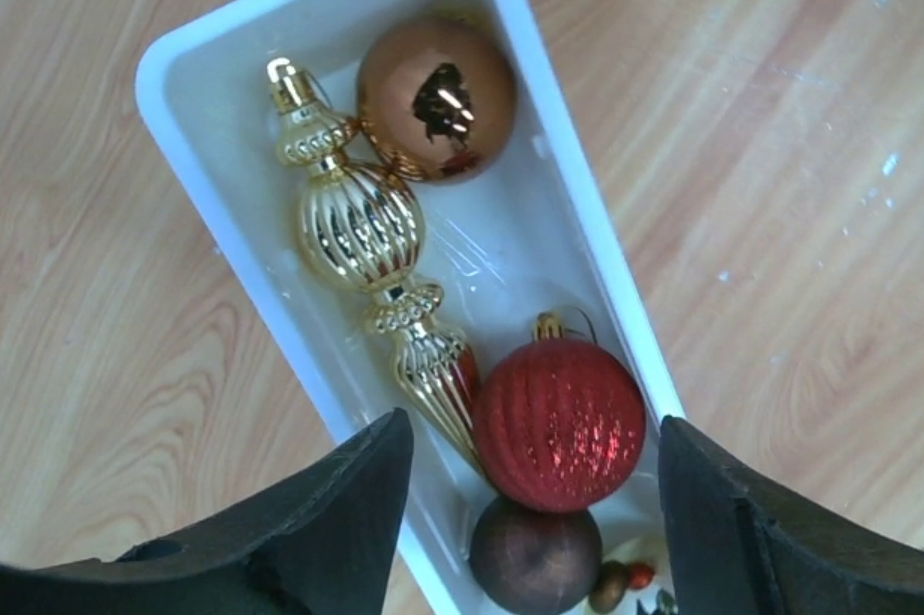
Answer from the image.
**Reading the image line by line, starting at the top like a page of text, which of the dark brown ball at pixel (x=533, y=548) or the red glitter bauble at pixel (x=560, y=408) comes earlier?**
The red glitter bauble.

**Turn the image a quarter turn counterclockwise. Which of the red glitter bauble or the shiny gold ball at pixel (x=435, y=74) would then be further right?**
The red glitter bauble.

